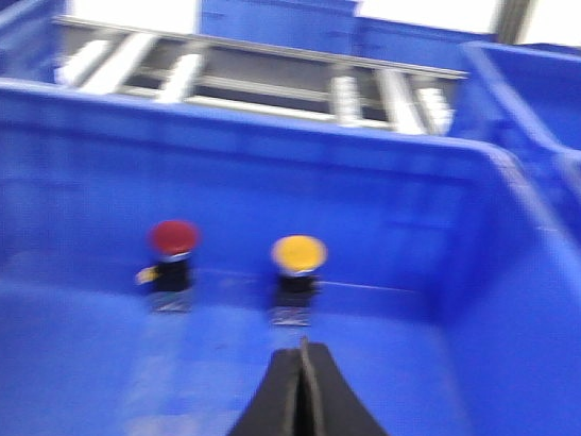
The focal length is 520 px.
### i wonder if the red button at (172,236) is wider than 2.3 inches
No

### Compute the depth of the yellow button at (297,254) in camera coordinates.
~16.0 inches

